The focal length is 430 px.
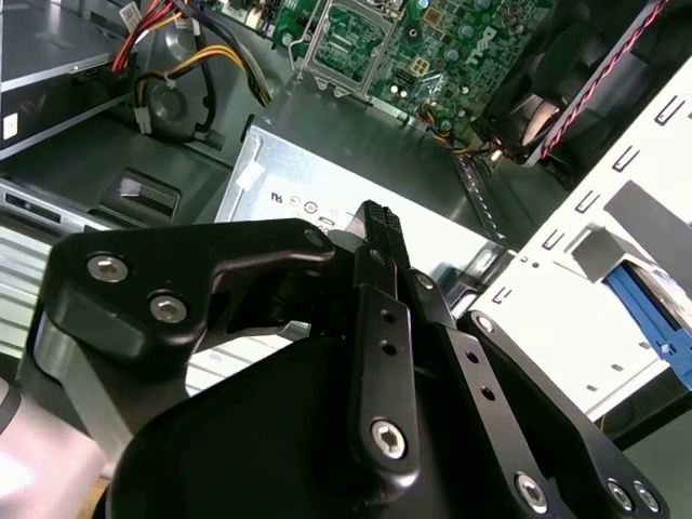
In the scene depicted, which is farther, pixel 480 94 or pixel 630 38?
pixel 480 94

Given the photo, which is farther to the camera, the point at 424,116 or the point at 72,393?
the point at 424,116

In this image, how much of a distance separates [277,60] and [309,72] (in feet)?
0.11

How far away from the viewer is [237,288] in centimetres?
9.4

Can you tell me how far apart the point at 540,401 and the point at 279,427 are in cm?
6.1

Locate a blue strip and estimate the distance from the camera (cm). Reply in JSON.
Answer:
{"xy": [653, 320], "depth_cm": 30.9}

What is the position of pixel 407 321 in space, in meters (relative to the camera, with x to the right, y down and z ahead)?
(0.014, 0.014, 0.094)

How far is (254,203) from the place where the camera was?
0.697 ft

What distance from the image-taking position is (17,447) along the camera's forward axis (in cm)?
37.2

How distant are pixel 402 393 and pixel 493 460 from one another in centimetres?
1.7

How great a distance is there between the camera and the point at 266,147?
0.646 feet

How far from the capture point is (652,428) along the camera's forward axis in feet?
5.70

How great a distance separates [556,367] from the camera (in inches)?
19.10

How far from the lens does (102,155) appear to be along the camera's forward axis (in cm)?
28.6

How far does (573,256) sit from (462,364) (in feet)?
1.20

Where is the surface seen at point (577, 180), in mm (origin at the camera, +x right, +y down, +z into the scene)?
(104, -34, 189)

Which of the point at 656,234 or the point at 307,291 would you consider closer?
the point at 307,291

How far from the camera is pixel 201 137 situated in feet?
1.14
